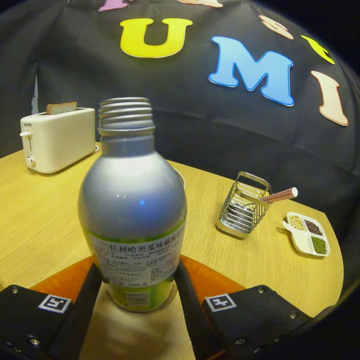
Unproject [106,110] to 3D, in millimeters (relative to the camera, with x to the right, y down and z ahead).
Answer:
(-33, -38, 72)

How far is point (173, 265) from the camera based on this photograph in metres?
0.103

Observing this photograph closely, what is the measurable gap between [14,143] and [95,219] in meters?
1.100

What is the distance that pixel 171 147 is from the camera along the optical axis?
640 millimetres

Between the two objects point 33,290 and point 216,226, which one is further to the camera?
point 216,226

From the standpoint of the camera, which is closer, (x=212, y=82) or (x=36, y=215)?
(x=36, y=215)

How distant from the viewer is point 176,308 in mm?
142

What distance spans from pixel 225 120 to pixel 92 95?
576 millimetres

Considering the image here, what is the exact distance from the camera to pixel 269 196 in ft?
0.788

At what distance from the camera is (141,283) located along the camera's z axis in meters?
0.091

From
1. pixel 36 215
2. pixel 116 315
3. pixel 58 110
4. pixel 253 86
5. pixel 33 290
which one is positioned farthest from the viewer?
pixel 253 86

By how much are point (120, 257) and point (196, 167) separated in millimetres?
580

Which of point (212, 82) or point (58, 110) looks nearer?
point (58, 110)

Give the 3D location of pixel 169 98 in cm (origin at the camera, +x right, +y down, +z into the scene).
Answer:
(-2.2, -33.6, 56.7)

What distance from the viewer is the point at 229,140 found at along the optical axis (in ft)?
1.880

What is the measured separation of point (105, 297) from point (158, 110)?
0.636 metres

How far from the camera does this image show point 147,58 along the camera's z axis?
51.1 centimetres

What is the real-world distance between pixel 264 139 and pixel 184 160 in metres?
0.311

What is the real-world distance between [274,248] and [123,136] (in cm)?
33.7

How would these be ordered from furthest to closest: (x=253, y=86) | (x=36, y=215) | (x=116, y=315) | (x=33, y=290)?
1. (x=253, y=86)
2. (x=36, y=215)
3. (x=116, y=315)
4. (x=33, y=290)

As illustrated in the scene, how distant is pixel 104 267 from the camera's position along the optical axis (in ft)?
0.282

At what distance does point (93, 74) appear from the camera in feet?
1.889

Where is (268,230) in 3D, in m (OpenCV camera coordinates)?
(0.195, 0.114, 0.322)
